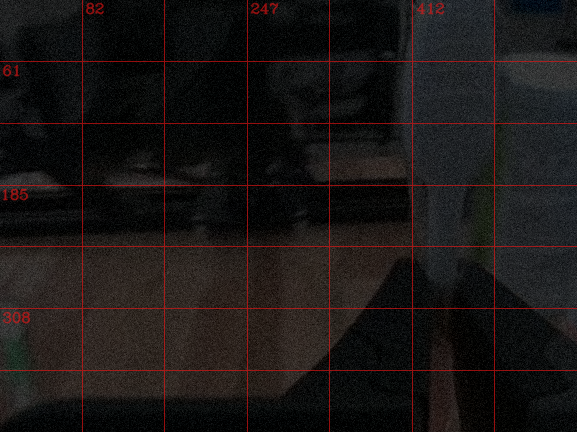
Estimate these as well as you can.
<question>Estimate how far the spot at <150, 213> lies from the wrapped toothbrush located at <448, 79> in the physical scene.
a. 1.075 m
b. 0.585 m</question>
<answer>b</answer>
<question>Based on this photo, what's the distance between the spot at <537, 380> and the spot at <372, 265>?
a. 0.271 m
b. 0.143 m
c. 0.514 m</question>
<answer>c</answer>
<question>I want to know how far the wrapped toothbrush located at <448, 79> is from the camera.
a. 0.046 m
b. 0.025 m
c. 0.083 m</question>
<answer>c</answer>
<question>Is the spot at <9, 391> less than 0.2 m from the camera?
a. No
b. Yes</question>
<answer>a</answer>
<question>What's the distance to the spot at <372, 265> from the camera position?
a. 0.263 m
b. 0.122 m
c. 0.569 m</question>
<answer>c</answer>
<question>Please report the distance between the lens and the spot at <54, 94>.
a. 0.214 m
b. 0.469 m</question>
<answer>a</answer>
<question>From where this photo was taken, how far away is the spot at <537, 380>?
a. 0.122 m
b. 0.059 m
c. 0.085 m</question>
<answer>b</answer>
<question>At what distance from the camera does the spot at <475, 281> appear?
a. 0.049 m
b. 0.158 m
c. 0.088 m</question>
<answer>c</answer>
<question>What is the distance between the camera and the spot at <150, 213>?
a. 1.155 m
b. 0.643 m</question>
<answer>b</answer>
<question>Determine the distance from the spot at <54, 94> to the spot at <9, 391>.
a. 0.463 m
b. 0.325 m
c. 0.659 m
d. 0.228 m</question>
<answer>b</answer>
